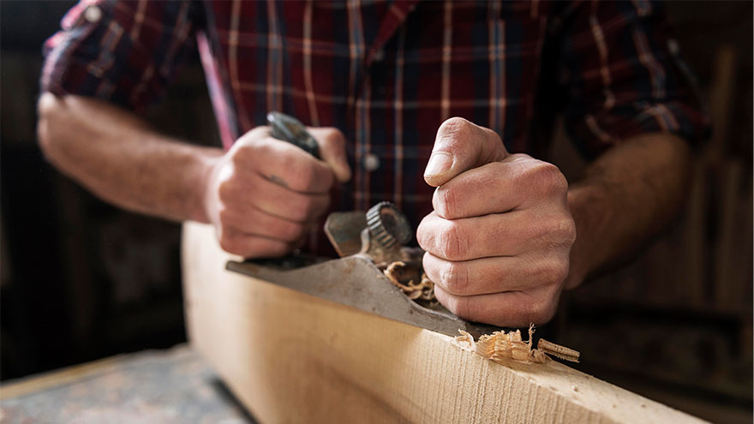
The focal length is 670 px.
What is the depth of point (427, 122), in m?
0.519
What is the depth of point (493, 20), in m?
0.509
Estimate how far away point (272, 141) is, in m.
0.445
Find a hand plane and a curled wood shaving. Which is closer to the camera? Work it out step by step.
Hand plane: pixel (357, 259), depth ≈ 38.1 cm
Curled wood shaving: pixel (513, 347), depth ≈ 31.1 cm
Depths: 31.1 < 38.1
Closer: curled wood shaving
